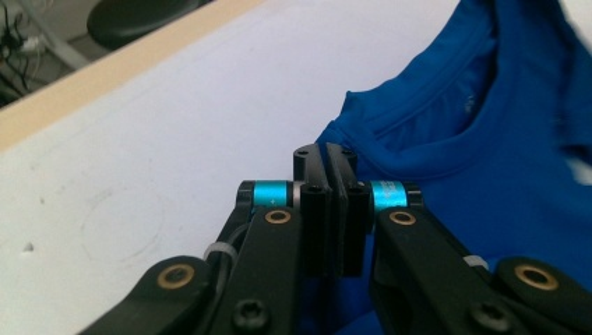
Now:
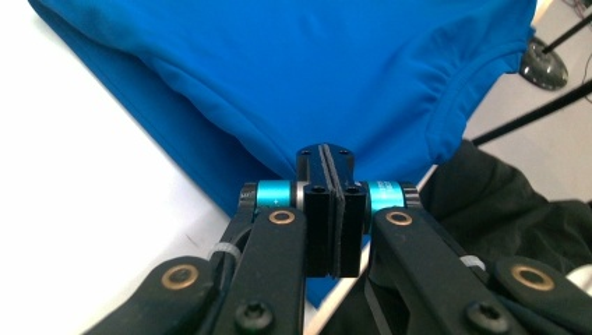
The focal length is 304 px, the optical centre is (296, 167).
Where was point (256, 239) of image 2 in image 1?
on the gripper
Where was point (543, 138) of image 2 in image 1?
out of view
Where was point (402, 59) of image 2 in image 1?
out of view
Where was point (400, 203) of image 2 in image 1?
on the gripper
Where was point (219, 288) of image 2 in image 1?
on the gripper
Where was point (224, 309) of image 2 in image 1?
on the gripper
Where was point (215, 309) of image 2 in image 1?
on the gripper
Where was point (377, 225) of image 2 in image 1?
on the gripper
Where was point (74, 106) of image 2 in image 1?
out of view
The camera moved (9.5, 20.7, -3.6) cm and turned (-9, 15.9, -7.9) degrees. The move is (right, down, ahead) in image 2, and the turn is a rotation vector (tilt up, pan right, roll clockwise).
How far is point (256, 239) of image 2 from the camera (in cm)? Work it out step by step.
Match in image 1: it moves with the camera, so can't triangulate
Depth ≈ 6.6 cm
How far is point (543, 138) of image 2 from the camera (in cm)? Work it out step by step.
Match in image 1: out of view, so can't triangulate
Depth ≈ 134.3 cm
